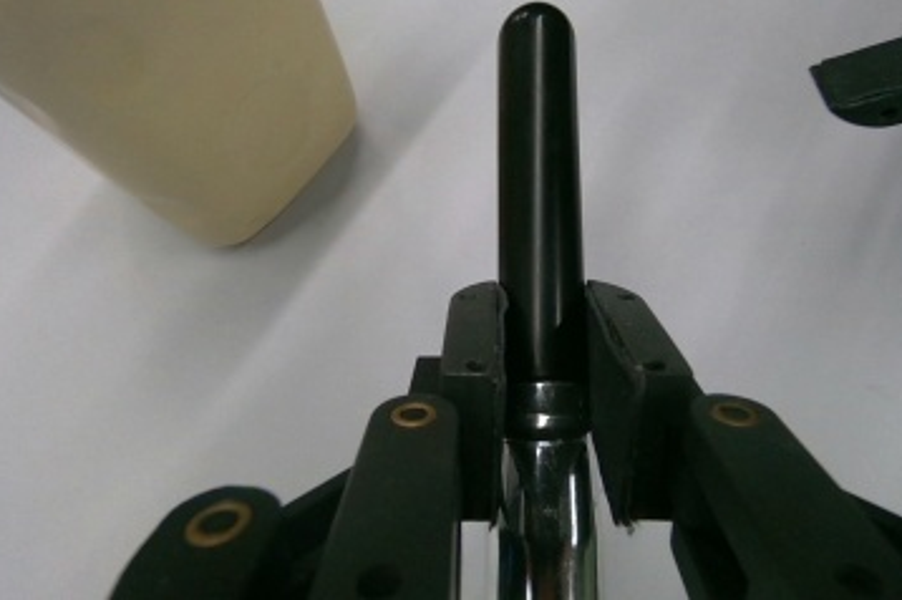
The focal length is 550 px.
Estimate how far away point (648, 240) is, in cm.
19.3
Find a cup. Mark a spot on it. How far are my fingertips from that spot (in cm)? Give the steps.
Where the fingertips would meet: pixel (533, 333), depth ~ 11.4 cm
Cup: pixel (187, 86), depth ~ 13.7 cm
Forward = object depth - fingertip depth = 13.7 - 11.4 = 2.3 cm
Right of the fingertips ~ -8.5 cm
Down from the fingertips ~ -6.1 cm
Distance = sqrt(forward**2 + right**2 + down**2) = sqrt(2.3**2 + (-8.5)**2 + (-6.1)**2) = 10.7 cm
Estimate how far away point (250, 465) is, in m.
0.175
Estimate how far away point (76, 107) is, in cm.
12.2
